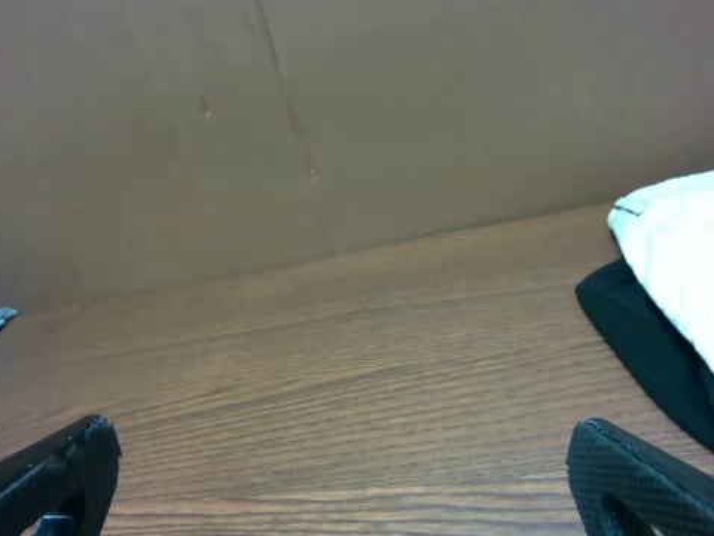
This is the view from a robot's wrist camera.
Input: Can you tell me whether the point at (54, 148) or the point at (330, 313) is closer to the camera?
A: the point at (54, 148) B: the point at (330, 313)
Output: B: the point at (330, 313)
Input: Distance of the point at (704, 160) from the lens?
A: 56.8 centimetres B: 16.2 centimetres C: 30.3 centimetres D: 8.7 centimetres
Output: A: 56.8 centimetres
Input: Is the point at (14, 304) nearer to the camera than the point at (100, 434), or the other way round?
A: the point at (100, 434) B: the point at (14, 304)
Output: A: the point at (100, 434)
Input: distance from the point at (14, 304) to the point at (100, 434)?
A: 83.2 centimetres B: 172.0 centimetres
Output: A: 83.2 centimetres
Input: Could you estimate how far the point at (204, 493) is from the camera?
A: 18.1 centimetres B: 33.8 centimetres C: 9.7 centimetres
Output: B: 33.8 centimetres
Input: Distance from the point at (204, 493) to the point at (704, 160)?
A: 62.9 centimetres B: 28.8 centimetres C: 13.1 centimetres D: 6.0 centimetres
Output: A: 62.9 centimetres
